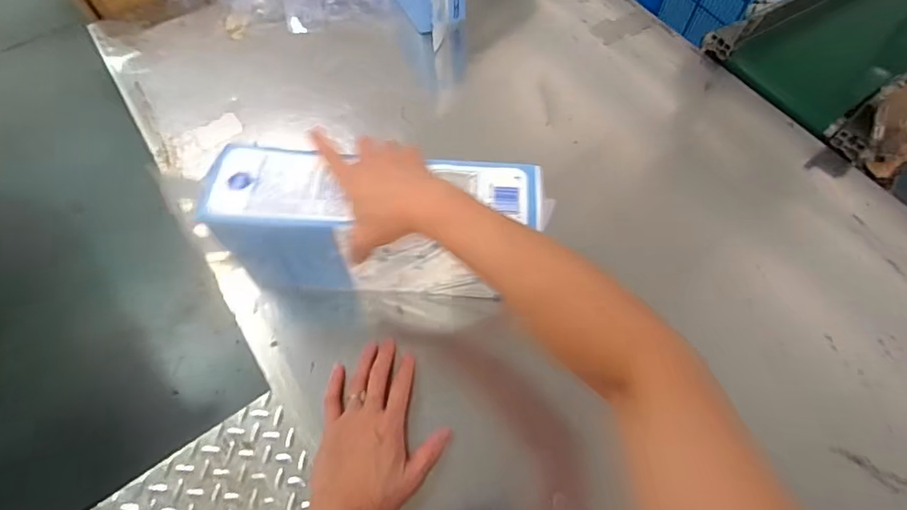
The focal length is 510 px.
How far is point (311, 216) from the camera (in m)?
0.50
